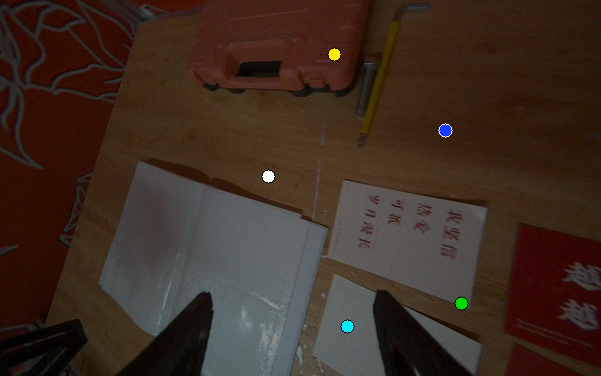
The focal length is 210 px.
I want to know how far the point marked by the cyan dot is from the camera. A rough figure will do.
0.24 meters.
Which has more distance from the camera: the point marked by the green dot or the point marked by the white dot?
The point marked by the white dot.
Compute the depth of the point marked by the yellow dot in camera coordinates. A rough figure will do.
0.24 meters.
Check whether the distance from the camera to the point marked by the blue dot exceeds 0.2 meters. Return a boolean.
True
